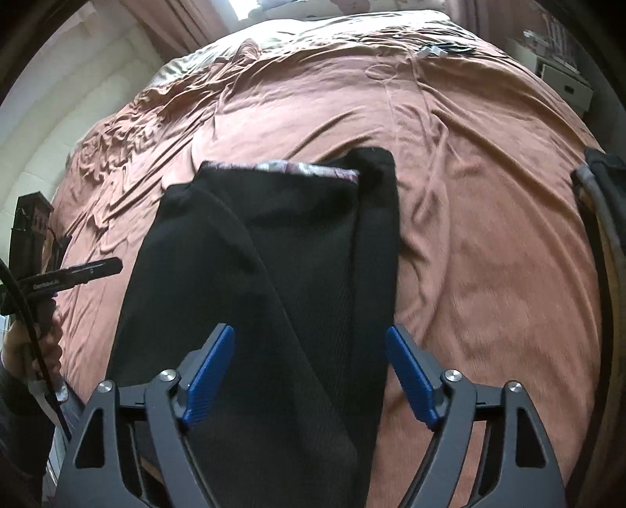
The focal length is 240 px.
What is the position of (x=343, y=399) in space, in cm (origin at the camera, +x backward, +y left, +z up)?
(-13.1, -2.0, -8.0)

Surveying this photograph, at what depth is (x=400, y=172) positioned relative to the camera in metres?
0.203

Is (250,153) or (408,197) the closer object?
(408,197)

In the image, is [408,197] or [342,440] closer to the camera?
[342,440]

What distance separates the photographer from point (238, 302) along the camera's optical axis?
0.172 meters

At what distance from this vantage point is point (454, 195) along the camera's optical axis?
175mm

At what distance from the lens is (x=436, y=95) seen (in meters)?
0.247

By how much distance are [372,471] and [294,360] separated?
0.091 metres

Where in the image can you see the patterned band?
(313, 169)

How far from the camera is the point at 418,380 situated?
2.92 inches

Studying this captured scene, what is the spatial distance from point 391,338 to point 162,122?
0.690 m

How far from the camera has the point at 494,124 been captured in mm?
200

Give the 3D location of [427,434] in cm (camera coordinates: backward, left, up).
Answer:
(-11.2, -7.0, -10.4)

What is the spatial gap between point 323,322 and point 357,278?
0.035m

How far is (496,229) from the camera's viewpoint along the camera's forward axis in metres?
0.152

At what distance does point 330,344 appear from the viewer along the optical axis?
0.143 metres

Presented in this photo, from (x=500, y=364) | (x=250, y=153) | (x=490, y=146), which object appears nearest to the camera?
(x=500, y=364)

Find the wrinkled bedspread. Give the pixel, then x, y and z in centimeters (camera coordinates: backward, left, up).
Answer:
(488, 195), at (-16.7, -15.2, 5.9)

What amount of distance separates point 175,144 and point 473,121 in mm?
496
